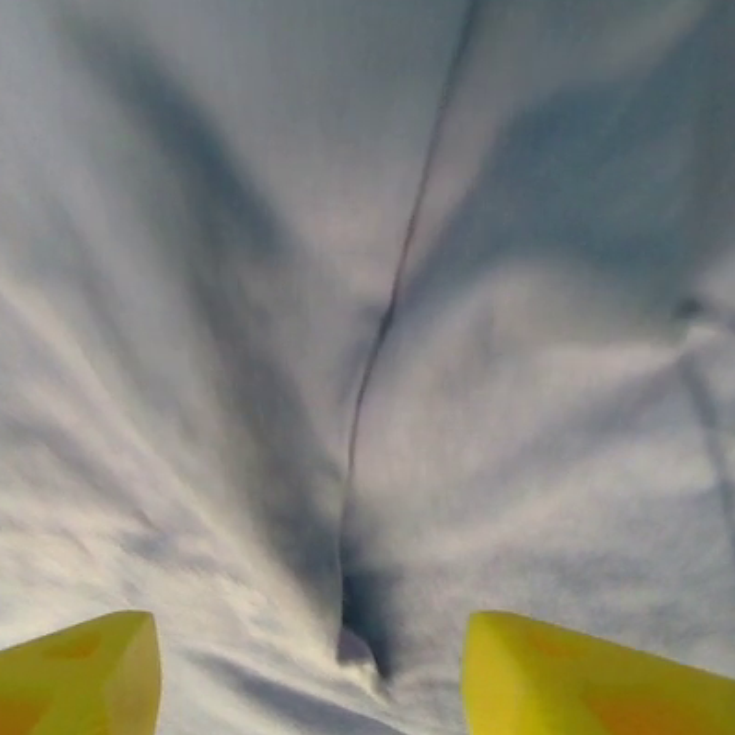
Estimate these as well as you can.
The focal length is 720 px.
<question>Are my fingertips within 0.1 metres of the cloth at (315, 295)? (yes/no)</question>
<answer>yes</answer>
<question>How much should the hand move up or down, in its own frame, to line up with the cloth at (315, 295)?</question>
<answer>up: 0.025 metres</answer>
